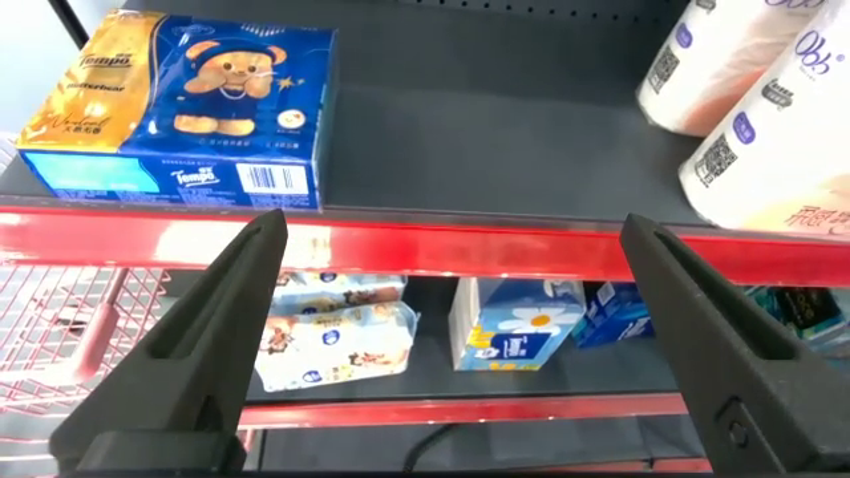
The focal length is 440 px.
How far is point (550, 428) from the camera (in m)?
1.009
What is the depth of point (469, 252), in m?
0.306
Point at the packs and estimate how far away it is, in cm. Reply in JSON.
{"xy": [757, 120], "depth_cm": 27.0}
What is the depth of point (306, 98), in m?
0.275
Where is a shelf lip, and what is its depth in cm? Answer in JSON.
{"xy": [438, 247], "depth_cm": 30.2}
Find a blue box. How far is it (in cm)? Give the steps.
Position in the image: (199, 106)
Endpoints: (45, 98), (323, 124)
Size in pixels = √((323 - 45)² + (124 - 98)²) = 279 px
Actual size ≈ 15.9 cm
Distance from the camera = focal length · actual size / size in pixels = 440 · 15.9 / 279 = 25.1 cm
